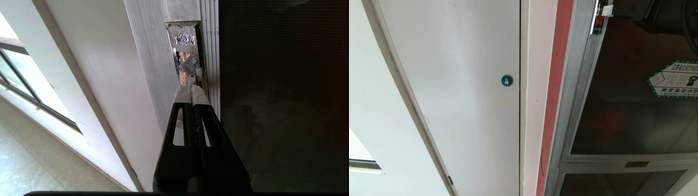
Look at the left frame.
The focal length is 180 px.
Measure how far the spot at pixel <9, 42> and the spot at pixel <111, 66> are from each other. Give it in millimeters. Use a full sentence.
Taking depth into account, the spot at pixel <9, 42> and the spot at pixel <111, 66> are 1165 mm apart.

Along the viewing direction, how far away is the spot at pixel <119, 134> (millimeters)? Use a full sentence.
The camera is separated from the spot at pixel <119, 134> by 903 mm.

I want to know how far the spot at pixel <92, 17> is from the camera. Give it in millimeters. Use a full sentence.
In camera coordinates, the spot at pixel <92, 17> has a depth of 487 mm.

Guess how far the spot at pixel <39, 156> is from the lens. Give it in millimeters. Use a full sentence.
In camera coordinates, the spot at pixel <39, 156> has a depth of 2042 mm.

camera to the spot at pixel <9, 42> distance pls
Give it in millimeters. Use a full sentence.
The range from the camera to the spot at pixel <9, 42> is 1208 mm.

